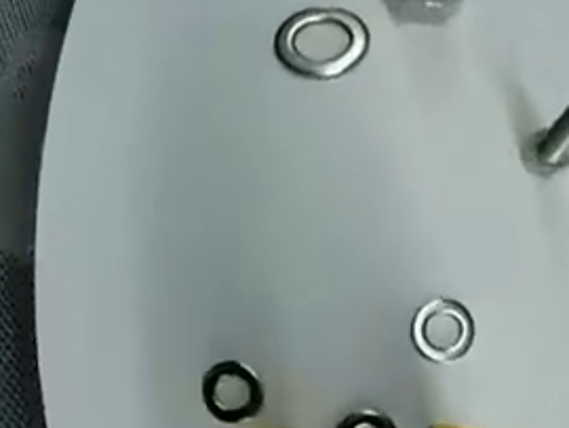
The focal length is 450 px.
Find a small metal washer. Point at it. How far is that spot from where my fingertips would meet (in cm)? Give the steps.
Where the fingertips would meet: at (375, 419), depth ≈ 12.8 cm
Small metal washer: at (441, 308), depth ≈ 13.4 cm
Ahead = object depth - fingertip depth = 13.4 - 12.8 = 0.6 cm
Right of the fingertips ≈ 2.1 cm
Down from the fingertips ≈ -3.3 cm
Distance = sqrt(ahead^2 + right^2 + down^2) = sqrt(0.6^2 + 2.1^2 + (-3.3)^2) = 4.0 cm
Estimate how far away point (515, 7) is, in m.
0.17
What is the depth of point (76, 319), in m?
0.14
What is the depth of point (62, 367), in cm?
13.4
